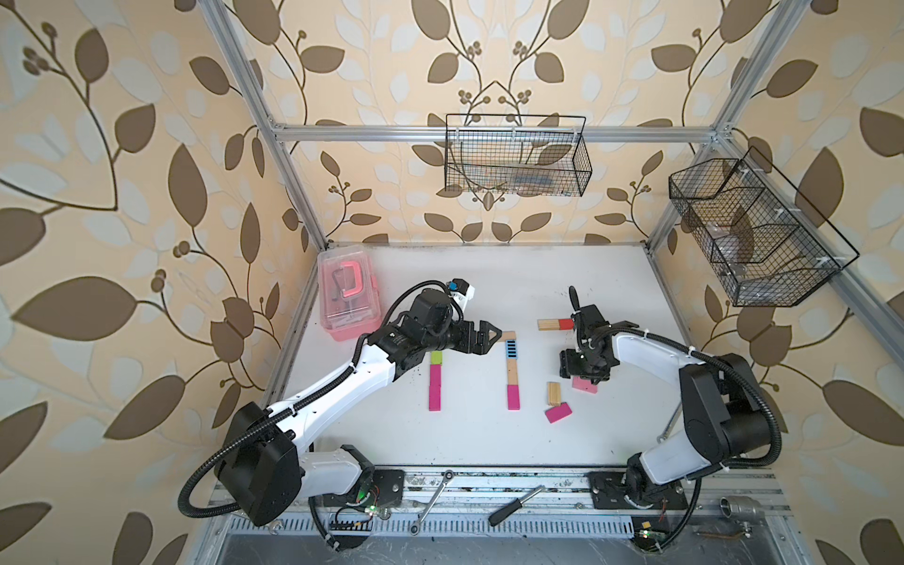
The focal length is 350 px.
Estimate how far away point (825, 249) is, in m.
0.64
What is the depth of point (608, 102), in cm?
88.6
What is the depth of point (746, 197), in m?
0.80
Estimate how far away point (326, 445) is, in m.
0.82
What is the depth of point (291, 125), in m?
0.93
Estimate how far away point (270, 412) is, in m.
0.44
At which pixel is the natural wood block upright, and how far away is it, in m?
(512, 364), 0.935 m
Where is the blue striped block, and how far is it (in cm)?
(512, 348), 95.6 cm
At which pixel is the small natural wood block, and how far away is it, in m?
(553, 388), 0.886 m
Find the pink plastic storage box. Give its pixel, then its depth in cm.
(350, 303), 96.9 cm
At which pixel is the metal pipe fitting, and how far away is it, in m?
(737, 508), 0.694 m
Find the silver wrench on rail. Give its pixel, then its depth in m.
(414, 528), 0.702 m
